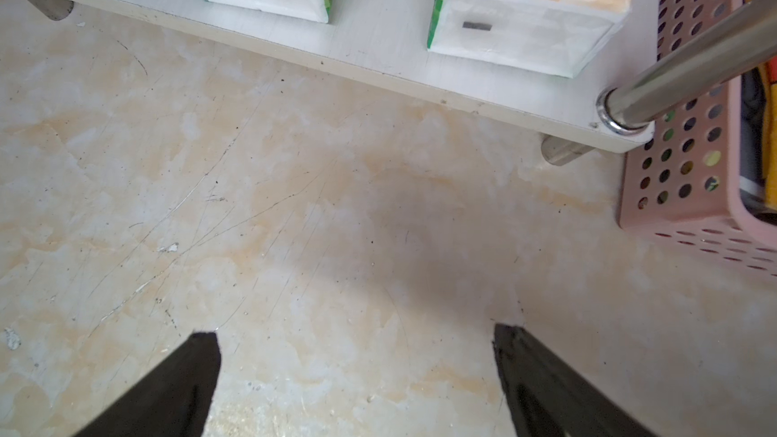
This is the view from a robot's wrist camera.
| forward distance from the jaw tips along the approach axis to the pink crate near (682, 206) | 96 mm |
| gripper lateral delta to the pink crate | 197 mm to the right |
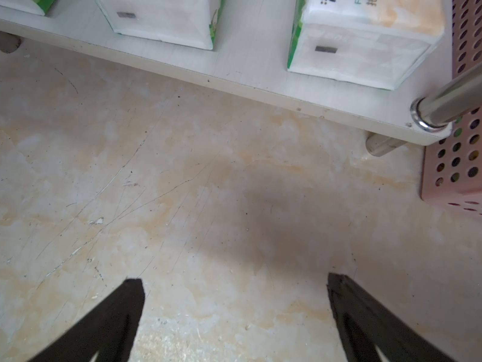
| forward distance from the jaw tips along the approach axis to the pink crate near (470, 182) | 90 mm |
| gripper lateral delta to the pink crate | 199 mm to the right |
